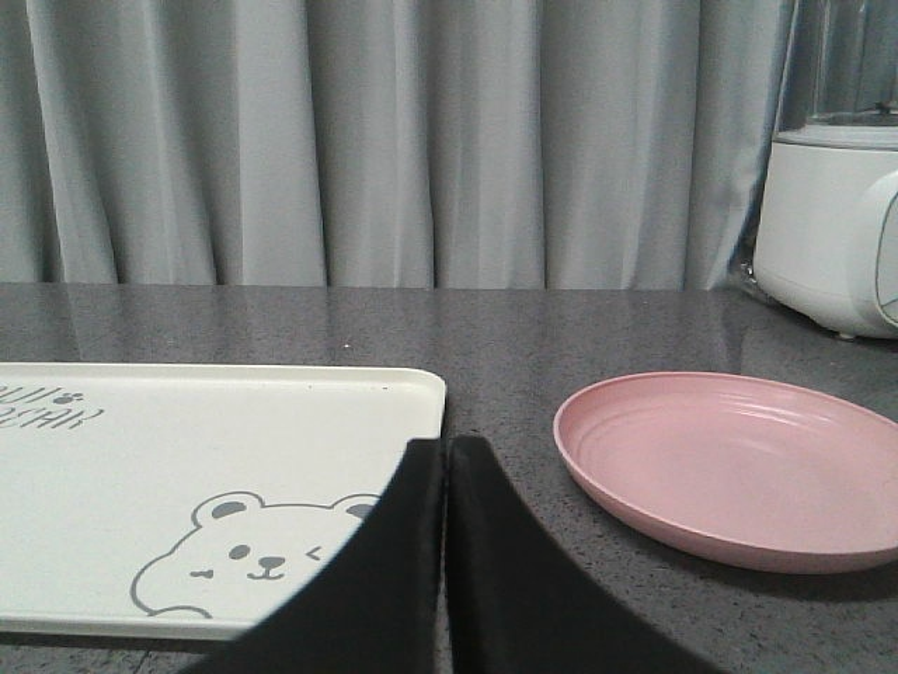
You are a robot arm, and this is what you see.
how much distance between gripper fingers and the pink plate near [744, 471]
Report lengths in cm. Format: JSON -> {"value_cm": 31.9}
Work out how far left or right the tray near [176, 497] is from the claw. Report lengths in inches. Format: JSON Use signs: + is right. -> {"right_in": -5.6}
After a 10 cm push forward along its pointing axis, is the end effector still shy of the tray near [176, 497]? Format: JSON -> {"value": true}
